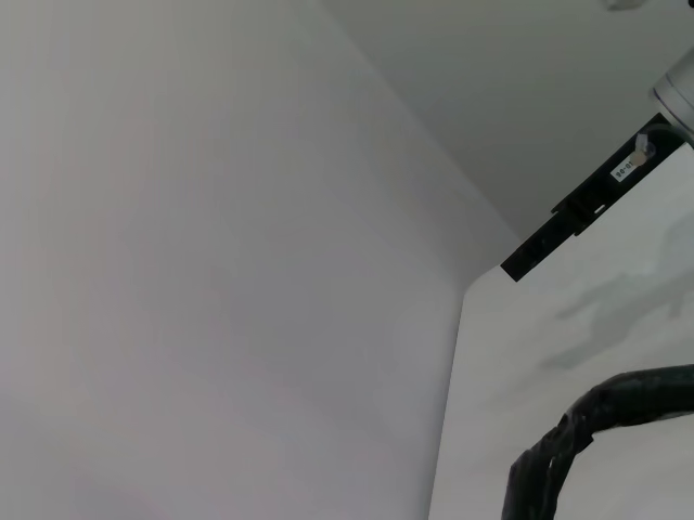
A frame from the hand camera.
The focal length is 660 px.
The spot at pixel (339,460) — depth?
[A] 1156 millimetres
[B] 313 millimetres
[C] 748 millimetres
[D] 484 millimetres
D
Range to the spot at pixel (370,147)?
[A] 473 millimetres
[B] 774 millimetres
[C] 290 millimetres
B
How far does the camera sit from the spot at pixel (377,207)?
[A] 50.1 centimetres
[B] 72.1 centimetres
B
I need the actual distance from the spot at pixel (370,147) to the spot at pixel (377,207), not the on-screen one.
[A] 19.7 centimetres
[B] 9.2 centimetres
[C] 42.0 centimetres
B
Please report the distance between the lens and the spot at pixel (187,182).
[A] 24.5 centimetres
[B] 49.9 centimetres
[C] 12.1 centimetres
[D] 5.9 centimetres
B
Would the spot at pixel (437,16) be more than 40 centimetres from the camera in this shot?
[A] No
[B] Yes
B
